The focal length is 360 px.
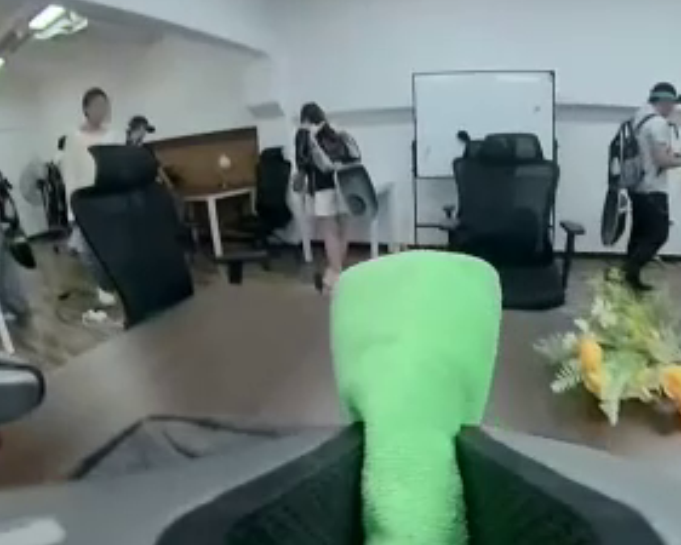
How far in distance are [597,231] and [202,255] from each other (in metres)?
4.063

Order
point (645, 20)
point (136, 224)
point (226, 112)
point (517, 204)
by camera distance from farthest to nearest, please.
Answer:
point (226, 112)
point (645, 20)
point (517, 204)
point (136, 224)

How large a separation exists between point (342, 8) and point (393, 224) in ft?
7.191

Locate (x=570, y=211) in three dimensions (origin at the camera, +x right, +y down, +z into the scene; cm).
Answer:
(204.8, -53.5, 283.8)

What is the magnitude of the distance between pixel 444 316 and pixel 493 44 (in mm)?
3454

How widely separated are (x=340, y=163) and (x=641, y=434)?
256.4 centimetres

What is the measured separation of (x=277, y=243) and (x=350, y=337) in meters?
4.054

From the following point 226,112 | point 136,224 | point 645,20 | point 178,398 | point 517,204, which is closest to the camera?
point 178,398

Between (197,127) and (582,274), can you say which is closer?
(582,274)

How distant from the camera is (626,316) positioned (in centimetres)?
39.8

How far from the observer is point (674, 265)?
2487mm

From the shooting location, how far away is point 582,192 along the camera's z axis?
107.63 inches

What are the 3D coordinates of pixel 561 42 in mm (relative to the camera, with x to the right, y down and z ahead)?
(1793, -1958, 2382)

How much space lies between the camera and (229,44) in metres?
2.980

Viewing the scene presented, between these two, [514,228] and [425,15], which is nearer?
[514,228]

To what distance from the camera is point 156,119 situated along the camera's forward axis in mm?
4440

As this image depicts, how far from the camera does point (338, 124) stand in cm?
352.1

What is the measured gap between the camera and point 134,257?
1285 mm

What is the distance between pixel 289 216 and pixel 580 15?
3.319m

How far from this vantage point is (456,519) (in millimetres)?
91

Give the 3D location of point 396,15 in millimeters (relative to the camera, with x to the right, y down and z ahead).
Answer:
(432, -2357, 2894)

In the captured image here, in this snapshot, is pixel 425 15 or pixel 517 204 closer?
pixel 517 204

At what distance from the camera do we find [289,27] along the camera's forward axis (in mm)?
3310
